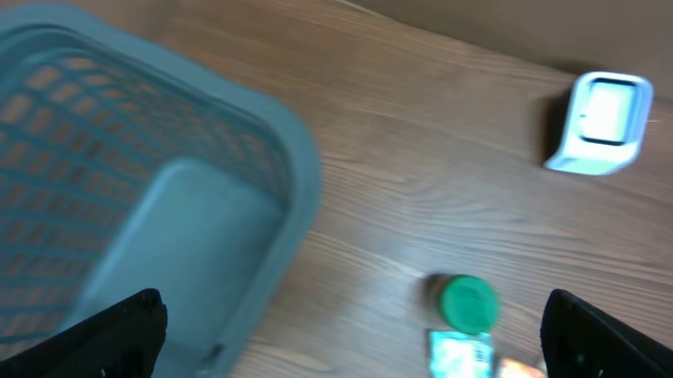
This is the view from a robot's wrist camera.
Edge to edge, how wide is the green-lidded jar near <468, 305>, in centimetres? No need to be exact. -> 7 centimetres
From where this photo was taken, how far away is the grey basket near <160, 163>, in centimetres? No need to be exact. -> 49 centimetres
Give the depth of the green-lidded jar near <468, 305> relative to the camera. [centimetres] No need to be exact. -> 39 centimetres
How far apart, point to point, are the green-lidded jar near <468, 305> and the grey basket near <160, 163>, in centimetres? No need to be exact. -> 45 centimetres
